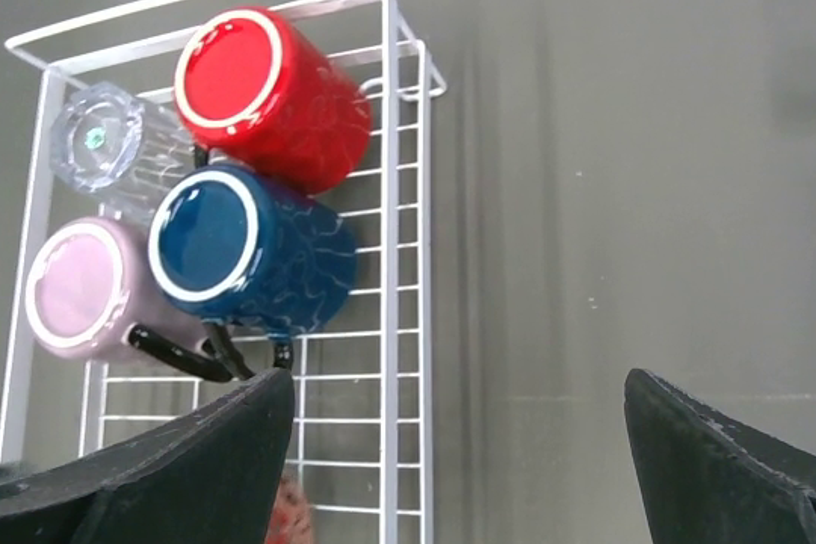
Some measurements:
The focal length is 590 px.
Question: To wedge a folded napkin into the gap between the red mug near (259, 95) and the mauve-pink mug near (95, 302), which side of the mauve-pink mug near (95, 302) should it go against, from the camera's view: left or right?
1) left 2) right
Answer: 2) right

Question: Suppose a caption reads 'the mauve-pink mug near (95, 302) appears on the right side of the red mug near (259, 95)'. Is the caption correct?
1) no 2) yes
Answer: 1) no

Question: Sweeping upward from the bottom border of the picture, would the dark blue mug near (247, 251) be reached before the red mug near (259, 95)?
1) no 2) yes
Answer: 2) yes

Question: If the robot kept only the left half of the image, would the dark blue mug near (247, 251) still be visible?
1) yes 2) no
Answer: 1) yes

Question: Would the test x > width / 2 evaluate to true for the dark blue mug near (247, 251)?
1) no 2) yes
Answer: 1) no

